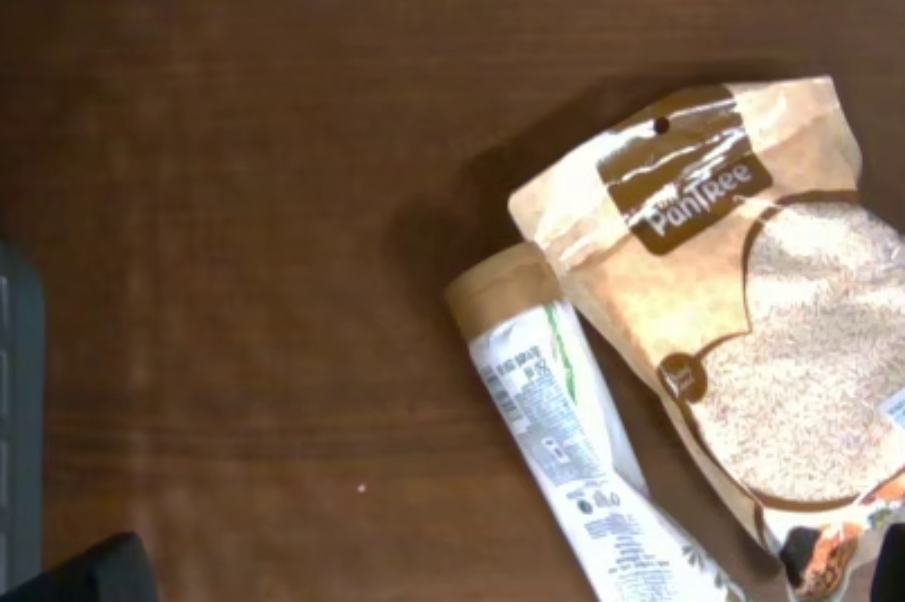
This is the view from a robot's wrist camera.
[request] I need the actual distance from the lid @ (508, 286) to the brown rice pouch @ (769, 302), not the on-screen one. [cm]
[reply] 12.2 centimeters
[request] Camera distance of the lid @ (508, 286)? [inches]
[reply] 11.7 inches
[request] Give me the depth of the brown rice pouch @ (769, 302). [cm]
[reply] 33.0 centimeters
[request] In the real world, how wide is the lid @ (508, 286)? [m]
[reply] 0.025 meters
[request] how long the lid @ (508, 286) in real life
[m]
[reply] 0.045 meters
